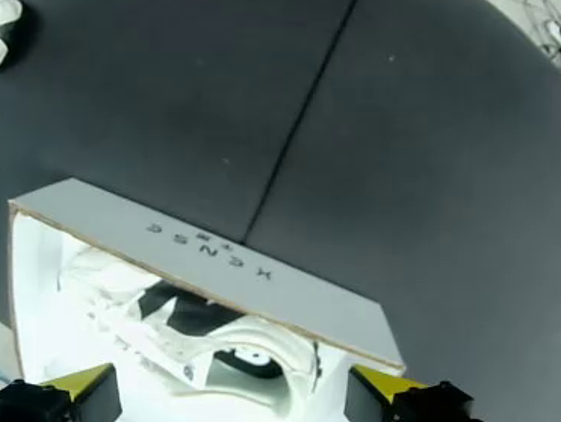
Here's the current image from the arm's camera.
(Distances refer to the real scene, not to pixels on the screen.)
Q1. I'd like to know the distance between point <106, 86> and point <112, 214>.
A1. 13.8 centimeters

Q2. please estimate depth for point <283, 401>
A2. 24.6 centimeters

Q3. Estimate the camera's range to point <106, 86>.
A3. 28.0 centimeters

